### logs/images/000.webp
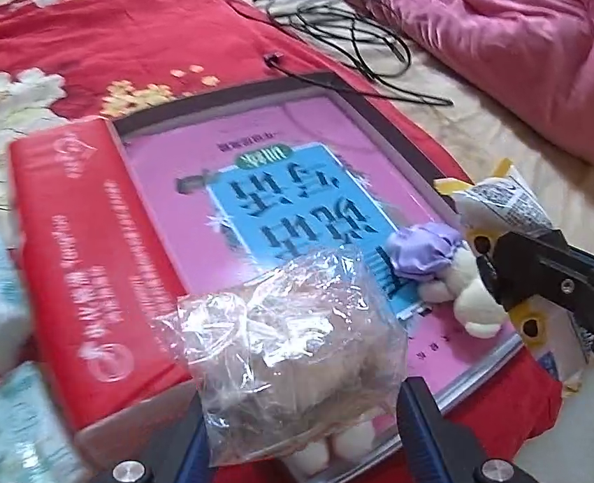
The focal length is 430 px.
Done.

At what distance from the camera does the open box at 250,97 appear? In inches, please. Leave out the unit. 14.9
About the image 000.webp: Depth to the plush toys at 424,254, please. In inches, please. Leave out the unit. 11.1
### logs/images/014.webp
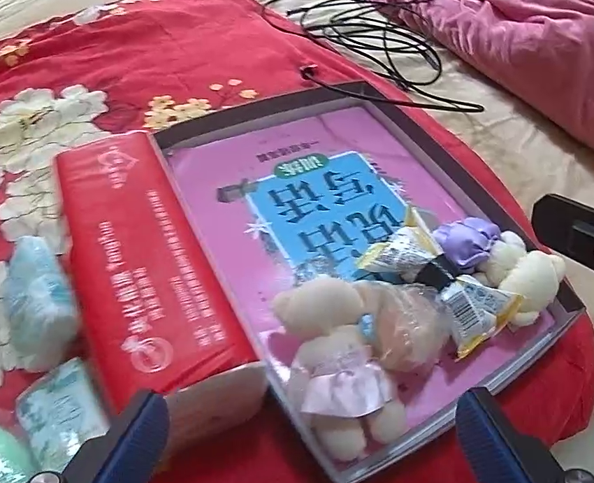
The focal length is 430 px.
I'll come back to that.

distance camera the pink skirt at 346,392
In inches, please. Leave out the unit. 8.5
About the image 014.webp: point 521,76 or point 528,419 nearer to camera point 528,419
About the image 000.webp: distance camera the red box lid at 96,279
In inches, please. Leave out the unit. 6.8
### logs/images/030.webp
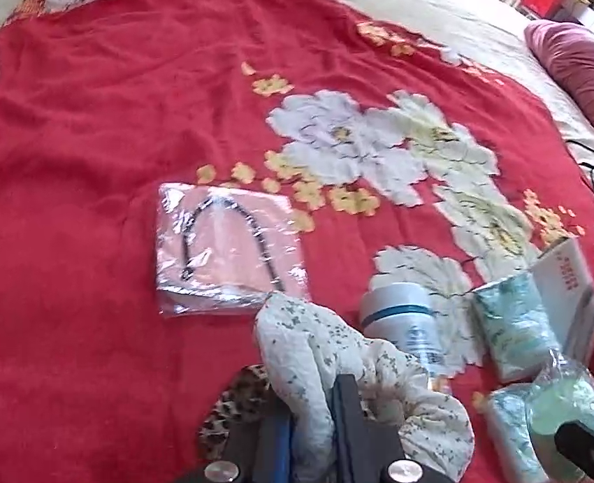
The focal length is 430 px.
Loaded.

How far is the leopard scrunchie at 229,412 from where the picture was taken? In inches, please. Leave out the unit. 8.5
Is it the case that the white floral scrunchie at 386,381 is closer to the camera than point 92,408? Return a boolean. True
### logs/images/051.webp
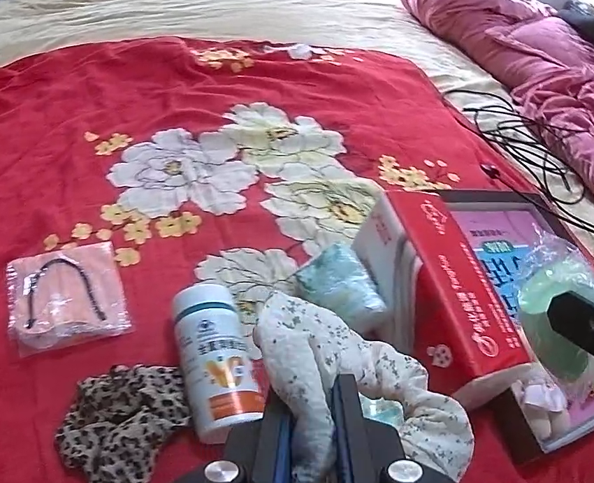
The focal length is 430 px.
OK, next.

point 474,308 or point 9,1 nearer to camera point 474,308
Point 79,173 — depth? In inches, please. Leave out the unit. 17.0
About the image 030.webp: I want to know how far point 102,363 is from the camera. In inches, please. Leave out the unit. 8.1
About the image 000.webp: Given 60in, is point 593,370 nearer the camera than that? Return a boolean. True
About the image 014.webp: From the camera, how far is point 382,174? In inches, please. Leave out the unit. 14.7
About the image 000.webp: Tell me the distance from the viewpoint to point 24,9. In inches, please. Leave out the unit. 18.1
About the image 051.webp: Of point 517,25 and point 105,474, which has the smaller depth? point 105,474
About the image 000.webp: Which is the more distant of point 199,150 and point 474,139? point 474,139
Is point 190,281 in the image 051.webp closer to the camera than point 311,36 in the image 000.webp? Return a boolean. True
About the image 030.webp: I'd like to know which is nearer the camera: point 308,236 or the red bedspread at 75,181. red bedspread at 75,181
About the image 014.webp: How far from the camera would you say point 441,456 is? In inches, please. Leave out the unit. 9.0
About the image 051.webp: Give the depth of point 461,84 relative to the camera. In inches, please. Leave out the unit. 33.3
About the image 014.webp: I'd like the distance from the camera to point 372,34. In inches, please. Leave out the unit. 23.6
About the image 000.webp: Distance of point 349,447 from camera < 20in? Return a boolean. True
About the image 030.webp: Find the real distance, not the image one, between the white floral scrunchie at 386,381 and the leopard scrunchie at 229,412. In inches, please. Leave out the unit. 4.9
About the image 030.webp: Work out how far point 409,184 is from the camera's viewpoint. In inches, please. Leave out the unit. 15.8
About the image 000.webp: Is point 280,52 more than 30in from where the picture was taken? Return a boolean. False
